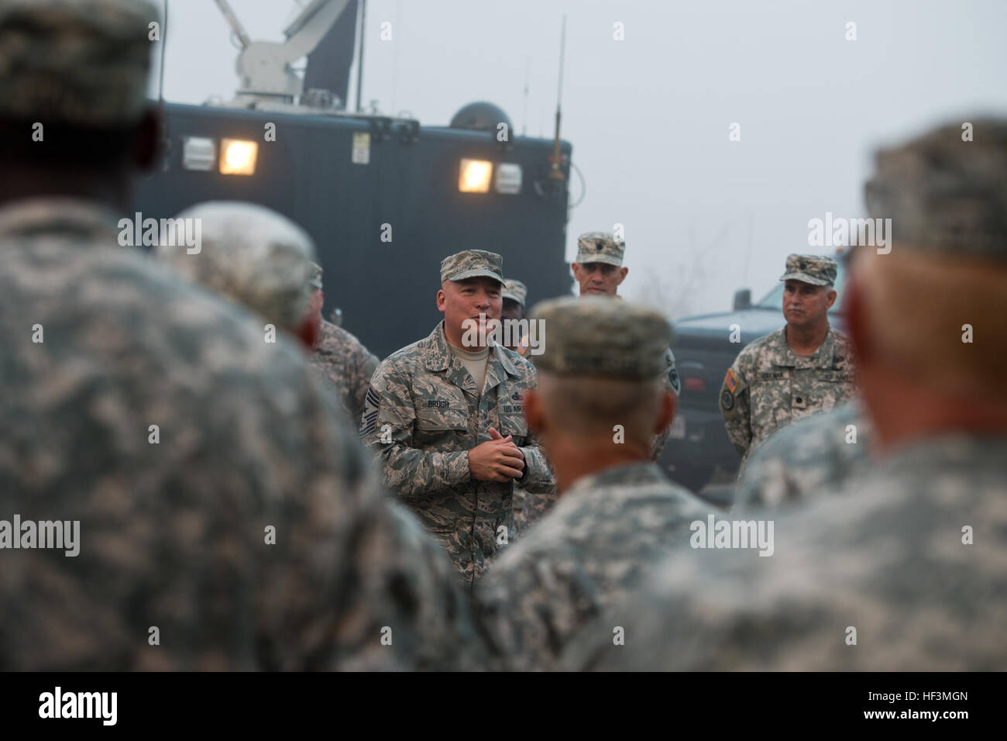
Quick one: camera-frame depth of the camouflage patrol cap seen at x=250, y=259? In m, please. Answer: 2.8 m
